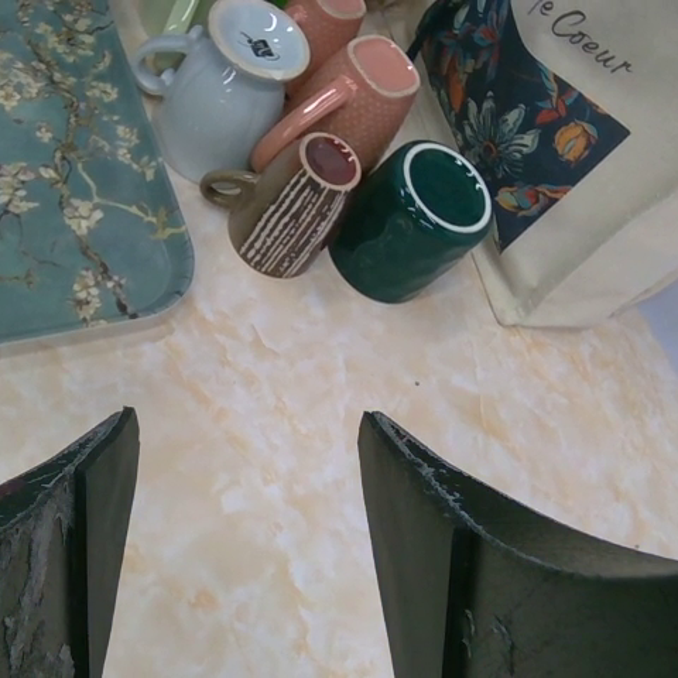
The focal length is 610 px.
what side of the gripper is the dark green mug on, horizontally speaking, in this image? right
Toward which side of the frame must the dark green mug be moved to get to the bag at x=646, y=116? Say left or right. right
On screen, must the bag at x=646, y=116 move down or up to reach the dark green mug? down
